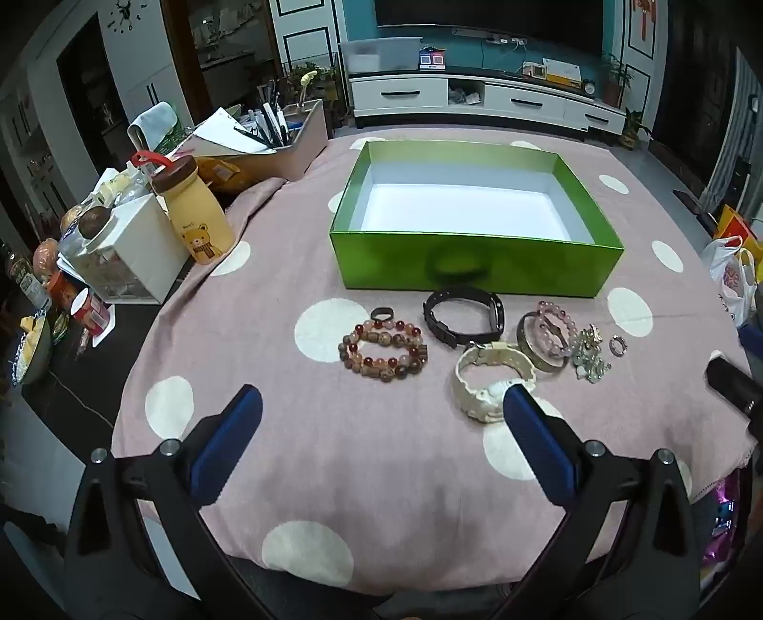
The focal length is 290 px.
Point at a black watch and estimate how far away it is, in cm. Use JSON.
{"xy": [438, 328], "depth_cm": 23.7}
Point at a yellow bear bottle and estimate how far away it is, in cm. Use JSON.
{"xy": [197, 216], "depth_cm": 29.6}
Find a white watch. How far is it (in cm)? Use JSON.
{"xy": [483, 405], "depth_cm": 18.1}
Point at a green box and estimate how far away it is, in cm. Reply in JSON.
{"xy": [430, 214], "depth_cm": 35.4}
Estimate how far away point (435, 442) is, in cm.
19.7
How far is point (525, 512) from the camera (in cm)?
15.3
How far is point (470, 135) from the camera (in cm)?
50.7
